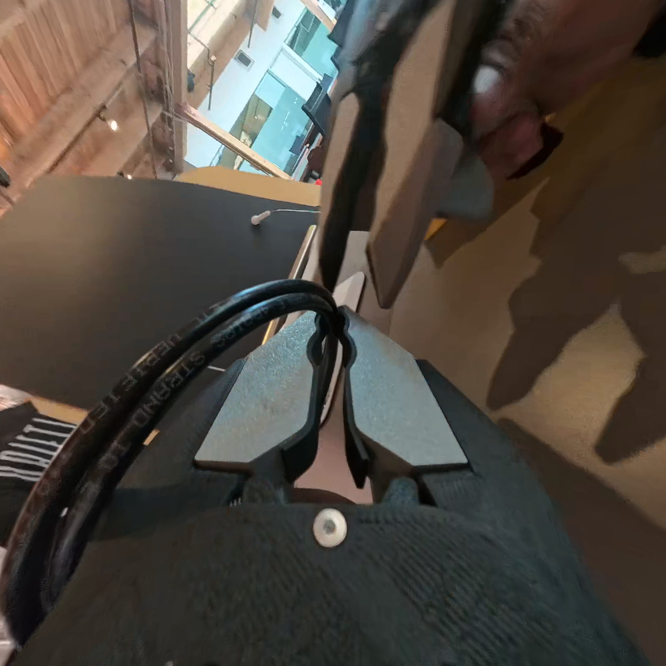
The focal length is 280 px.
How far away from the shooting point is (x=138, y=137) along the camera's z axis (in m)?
4.58

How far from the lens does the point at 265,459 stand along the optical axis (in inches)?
2.56

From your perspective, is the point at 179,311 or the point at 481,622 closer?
the point at 481,622

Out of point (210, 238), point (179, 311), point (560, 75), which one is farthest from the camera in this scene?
point (210, 238)

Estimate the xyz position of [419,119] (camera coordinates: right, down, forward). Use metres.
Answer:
(0.029, -0.072, 0.095)

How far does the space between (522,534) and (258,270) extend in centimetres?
29.6

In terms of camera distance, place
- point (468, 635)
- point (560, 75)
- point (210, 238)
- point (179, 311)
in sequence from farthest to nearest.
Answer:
point (210, 238) > point (179, 311) > point (560, 75) > point (468, 635)

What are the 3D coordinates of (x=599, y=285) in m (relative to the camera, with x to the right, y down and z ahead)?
(0.133, -0.024, 0.139)

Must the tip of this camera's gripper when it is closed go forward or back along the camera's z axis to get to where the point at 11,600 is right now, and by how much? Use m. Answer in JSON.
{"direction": "back", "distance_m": 0.102}

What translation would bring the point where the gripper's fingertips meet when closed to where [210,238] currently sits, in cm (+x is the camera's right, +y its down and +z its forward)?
(-14.1, -9.4, 17.2)

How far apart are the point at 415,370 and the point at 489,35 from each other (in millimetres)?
104

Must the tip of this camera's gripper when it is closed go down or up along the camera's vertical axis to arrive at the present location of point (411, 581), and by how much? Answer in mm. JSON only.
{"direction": "down", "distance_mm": 54}

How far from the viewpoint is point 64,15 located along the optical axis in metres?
2.88

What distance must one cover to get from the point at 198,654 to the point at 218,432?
0.04 metres

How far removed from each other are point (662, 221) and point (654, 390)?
8.1 centimetres

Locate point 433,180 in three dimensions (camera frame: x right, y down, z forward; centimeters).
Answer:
(3.5, -5.3, 9.7)

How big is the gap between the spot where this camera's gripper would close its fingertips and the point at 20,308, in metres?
0.36

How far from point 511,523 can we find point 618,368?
0.11m

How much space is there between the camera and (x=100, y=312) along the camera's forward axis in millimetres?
283

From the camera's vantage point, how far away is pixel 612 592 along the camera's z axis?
96 millimetres

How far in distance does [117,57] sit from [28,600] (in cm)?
576.7

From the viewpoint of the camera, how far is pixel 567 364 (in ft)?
0.45

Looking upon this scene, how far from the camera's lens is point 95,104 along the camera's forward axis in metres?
3.45

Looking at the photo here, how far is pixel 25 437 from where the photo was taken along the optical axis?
104.0 cm

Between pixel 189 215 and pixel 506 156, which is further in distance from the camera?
pixel 189 215

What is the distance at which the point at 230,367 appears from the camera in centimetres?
9.2

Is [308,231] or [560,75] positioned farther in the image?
[308,231]
